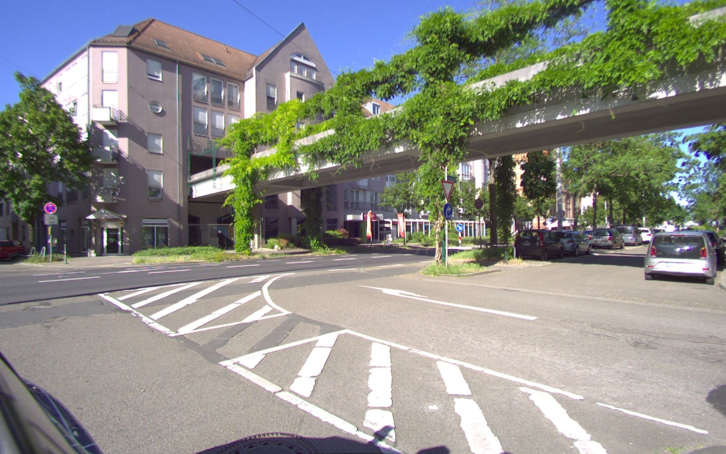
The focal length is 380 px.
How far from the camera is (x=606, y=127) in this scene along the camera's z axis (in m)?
13.6

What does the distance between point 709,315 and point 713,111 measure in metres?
8.36

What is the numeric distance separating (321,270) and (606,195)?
1438 inches

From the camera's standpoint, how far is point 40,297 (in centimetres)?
859

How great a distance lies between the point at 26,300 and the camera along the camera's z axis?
835cm

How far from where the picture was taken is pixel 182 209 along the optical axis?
101ft

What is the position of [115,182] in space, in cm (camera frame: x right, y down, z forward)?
(-1799, -309, 2800)

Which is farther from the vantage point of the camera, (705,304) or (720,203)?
(720,203)

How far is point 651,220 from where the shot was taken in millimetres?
58165

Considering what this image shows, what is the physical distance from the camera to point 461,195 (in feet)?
44.3

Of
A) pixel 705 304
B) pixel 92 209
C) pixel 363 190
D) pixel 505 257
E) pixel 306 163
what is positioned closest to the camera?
pixel 705 304

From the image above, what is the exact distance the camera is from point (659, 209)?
191 ft

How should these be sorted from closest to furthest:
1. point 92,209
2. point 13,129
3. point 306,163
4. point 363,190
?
point 306,163
point 13,129
point 92,209
point 363,190

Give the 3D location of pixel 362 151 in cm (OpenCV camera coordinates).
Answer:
(24, -317, 1661)

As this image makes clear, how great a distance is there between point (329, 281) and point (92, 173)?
25447mm

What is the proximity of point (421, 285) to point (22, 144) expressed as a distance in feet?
80.5

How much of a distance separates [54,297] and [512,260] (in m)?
16.5

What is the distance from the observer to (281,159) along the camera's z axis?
2039cm

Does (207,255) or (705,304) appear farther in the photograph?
(207,255)

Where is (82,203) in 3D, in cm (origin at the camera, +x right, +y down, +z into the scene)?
(-2103, -163, 2889)

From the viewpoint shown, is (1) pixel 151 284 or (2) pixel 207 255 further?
(2) pixel 207 255

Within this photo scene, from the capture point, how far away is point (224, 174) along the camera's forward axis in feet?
76.3

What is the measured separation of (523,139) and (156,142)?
2667 cm
